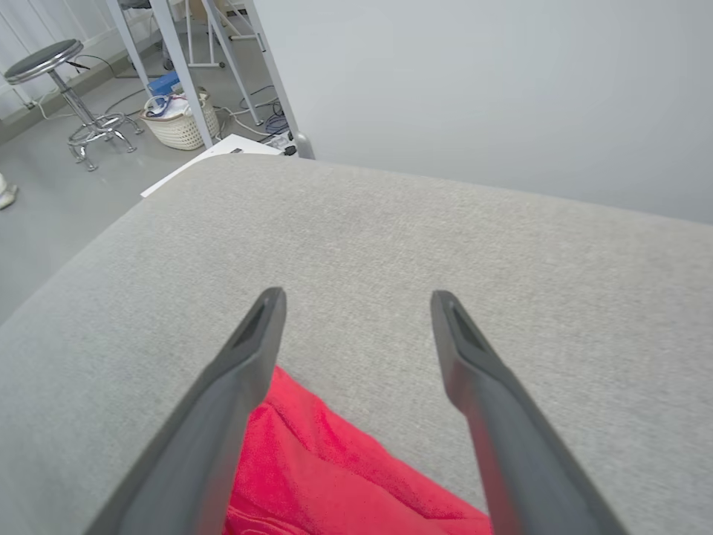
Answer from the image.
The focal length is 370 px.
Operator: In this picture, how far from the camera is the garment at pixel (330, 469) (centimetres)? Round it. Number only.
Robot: 21
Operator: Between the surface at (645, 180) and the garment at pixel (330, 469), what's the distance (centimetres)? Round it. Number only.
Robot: 57
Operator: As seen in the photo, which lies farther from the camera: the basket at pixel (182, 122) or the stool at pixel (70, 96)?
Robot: stool
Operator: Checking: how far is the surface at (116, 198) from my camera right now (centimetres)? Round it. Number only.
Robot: 148
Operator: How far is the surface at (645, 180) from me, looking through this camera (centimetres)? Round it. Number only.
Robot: 51
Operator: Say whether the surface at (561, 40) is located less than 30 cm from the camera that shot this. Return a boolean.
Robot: false
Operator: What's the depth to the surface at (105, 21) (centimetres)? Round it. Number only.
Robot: 250
